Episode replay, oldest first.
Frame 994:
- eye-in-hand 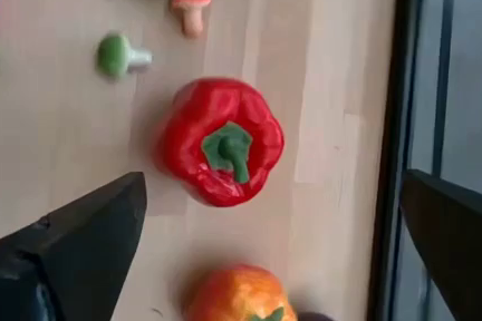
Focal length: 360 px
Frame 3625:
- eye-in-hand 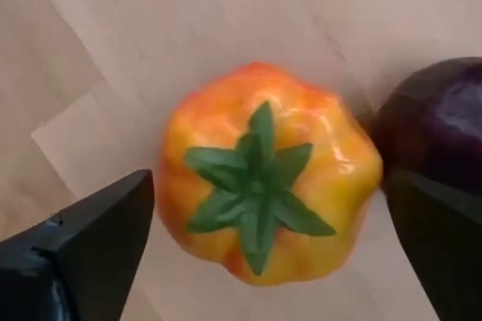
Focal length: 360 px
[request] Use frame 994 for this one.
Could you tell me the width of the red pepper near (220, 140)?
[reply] 0.072 metres wide.
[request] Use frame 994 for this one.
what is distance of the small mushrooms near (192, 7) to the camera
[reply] It's 0.256 metres away.
